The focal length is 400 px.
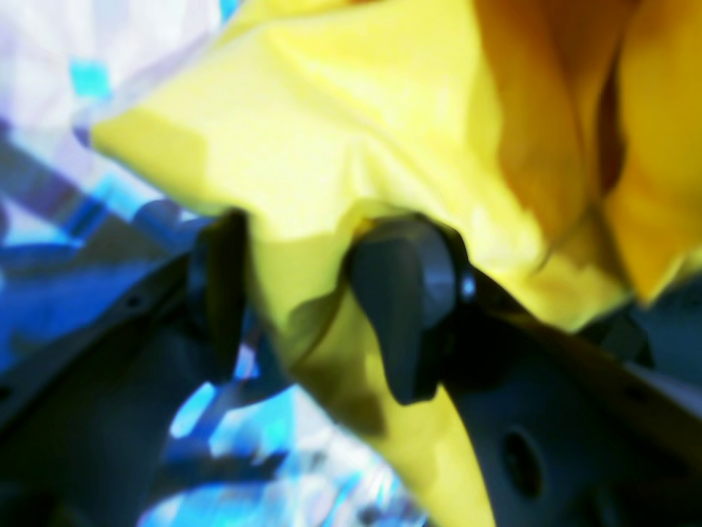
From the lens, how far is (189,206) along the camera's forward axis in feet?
0.30

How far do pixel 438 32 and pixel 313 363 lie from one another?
4.03 inches

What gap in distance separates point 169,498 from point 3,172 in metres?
0.10

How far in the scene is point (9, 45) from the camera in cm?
6.5

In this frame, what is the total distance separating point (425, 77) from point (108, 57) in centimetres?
8.2

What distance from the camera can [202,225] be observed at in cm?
9.0

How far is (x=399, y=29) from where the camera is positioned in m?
0.11

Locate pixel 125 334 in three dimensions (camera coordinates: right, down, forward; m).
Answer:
(-0.041, 0.013, 0.070)

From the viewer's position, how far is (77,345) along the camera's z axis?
64mm

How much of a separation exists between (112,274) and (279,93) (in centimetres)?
5.5

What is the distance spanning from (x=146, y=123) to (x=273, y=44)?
3.4cm

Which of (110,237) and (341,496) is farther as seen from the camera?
(341,496)

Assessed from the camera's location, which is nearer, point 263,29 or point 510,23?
point 263,29

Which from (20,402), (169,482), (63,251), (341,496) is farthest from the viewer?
(341,496)

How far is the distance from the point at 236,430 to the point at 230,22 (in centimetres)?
10.8

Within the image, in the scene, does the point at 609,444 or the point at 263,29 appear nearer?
the point at 609,444

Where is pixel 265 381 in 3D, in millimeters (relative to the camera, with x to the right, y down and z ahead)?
(-26, 36, 118)

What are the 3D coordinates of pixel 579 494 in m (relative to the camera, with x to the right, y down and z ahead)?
(0.035, 0.036, 0.063)

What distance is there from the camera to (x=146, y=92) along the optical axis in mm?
80

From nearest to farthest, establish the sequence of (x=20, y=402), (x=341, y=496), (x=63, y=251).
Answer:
1. (x=20, y=402)
2. (x=63, y=251)
3. (x=341, y=496)

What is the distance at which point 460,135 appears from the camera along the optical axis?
0.13m

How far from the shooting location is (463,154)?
0.13 metres

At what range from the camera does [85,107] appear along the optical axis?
2.93 inches
